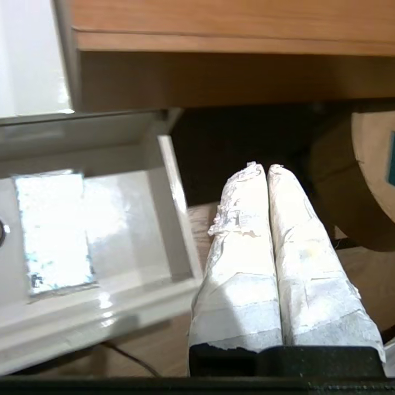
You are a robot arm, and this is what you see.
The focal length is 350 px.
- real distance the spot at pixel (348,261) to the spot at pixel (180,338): 0.7m
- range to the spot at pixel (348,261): 1.3m
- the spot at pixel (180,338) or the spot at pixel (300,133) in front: The spot at pixel (180,338)
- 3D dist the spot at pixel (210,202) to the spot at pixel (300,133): 0.5m
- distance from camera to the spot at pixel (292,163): 1.2m
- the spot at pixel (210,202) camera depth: 1.1m
